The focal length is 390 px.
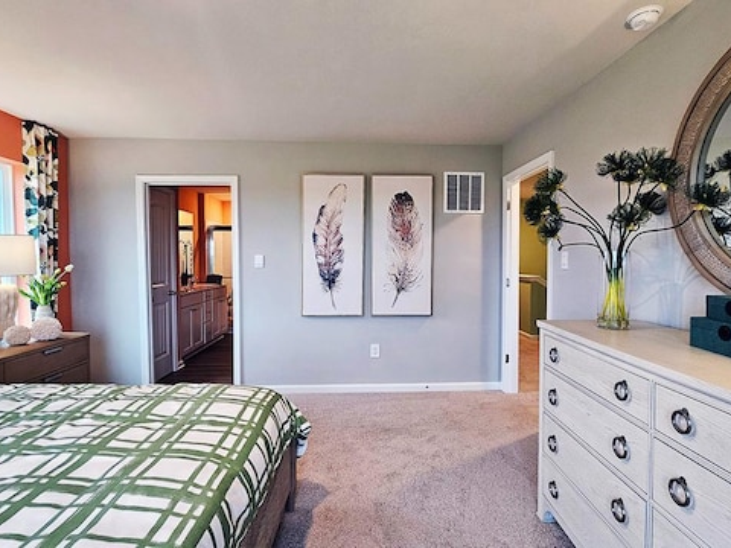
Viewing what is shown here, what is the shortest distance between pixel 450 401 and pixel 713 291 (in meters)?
2.25

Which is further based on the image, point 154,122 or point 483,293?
point 483,293

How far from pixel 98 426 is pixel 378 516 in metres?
1.27

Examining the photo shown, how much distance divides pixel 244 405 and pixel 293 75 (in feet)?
5.85

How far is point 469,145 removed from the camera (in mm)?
3542

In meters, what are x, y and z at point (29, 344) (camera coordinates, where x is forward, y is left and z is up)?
(2.45, 2.11, -0.45)

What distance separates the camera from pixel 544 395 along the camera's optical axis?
5.79 feet

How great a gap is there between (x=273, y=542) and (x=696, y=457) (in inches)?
59.3

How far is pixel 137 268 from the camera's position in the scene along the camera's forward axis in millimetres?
3478

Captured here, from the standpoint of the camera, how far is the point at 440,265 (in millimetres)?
3589

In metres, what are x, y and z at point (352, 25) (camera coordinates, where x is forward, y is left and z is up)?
(1.73, 0.06, 1.11)

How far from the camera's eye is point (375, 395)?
11.5 ft

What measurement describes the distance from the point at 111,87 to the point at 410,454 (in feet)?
9.61

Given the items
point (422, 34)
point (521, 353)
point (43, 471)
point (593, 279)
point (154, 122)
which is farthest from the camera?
point (521, 353)

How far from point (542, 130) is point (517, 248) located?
1.09m

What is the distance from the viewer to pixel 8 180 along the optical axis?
298cm

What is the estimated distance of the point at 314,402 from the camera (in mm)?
3303

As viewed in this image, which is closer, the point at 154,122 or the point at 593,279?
the point at 593,279

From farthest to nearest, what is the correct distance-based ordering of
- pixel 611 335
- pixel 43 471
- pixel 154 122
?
1. pixel 154 122
2. pixel 611 335
3. pixel 43 471

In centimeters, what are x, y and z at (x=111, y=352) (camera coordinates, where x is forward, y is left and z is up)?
(349, 228, -71)

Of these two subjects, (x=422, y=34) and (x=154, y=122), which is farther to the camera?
(x=154, y=122)

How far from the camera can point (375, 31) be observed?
1.77 meters

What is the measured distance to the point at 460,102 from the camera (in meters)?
2.57
